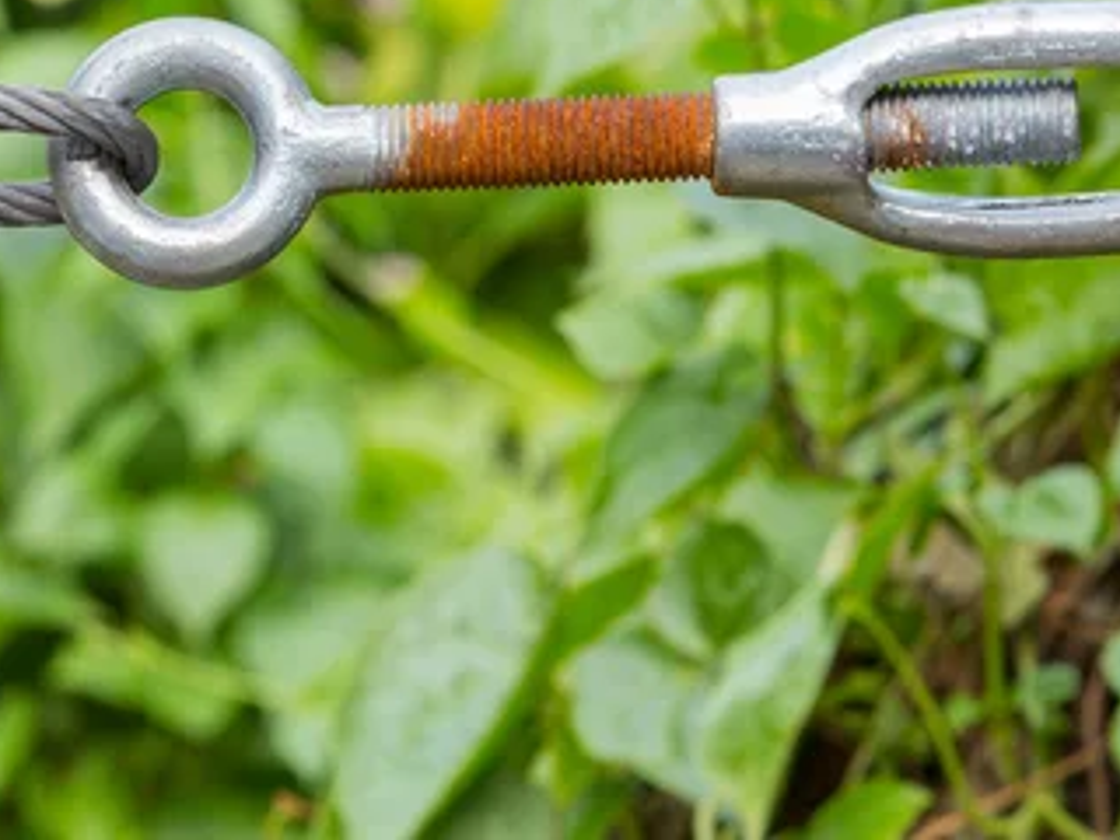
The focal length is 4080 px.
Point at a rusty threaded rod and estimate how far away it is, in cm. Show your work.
Location: (691, 134)
Edges: (397, 148), (1076, 120)
Size in pixels = sqrt((1076 - 397)^2 + (148 - 120)^2) = 680 px
Actual size: about 12.0 cm
Depth = focal length * actual size / size in pixels = 4080 * 12.0 / 680 = 72.0 cm
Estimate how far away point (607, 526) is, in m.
0.91
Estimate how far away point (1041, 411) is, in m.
0.92
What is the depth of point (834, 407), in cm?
93.3
